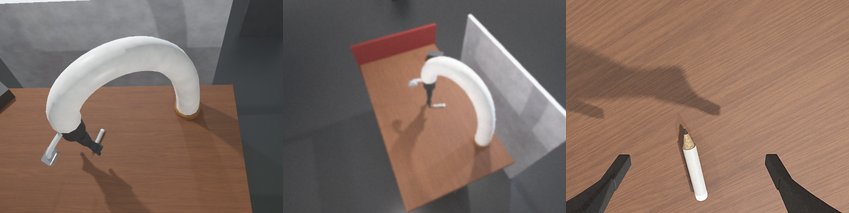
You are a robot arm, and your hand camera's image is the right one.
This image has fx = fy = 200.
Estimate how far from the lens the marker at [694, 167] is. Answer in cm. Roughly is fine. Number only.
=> 20
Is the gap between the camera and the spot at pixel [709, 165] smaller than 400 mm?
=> Yes.
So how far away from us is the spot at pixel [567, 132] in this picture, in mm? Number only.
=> 194
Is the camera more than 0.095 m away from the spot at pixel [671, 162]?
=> Yes.
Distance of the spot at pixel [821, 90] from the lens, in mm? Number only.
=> 192
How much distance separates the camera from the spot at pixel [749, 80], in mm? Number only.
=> 184
